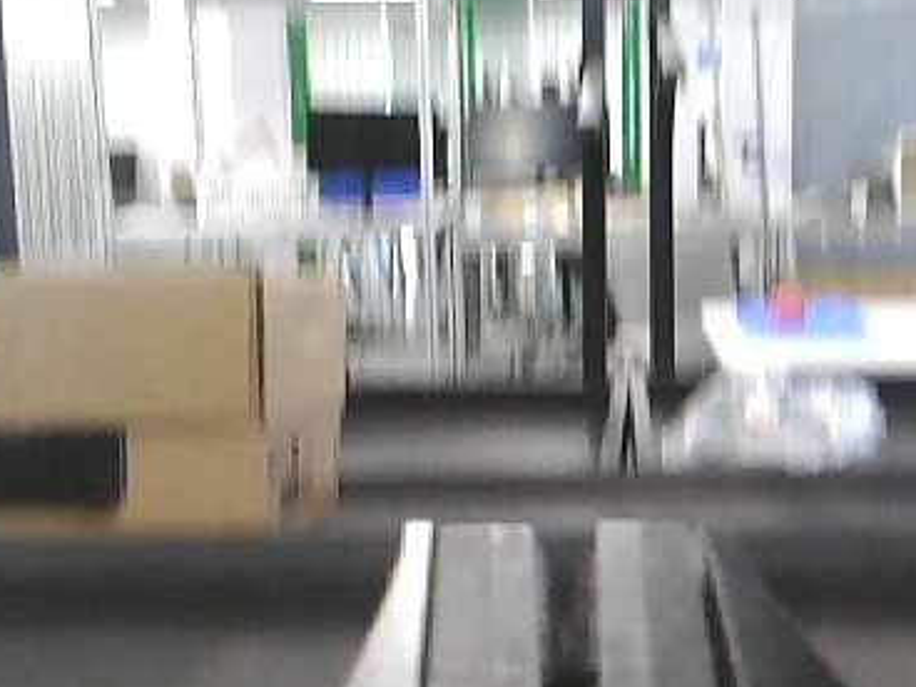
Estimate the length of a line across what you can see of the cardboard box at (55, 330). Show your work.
Physical span: about 11.8 cm
Opposite edges: (55, 277), (56, 424)
Apparent span = sqrt((56 - 55)^2 + (424 - 277)^2) = 147 px
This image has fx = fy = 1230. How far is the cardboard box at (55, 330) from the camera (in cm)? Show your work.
Distance from the camera = focal length * physical span / apparent span = 1230 * 11.8 / 147 = 98.7 cm
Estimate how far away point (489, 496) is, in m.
1.180
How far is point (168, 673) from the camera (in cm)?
89.2
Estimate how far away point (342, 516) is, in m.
1.173
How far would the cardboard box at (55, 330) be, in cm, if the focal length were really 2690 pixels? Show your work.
Distance from the camera = focal length * physical span / apparent span = 2690 * 11.8 / 147 = 215.9 cm
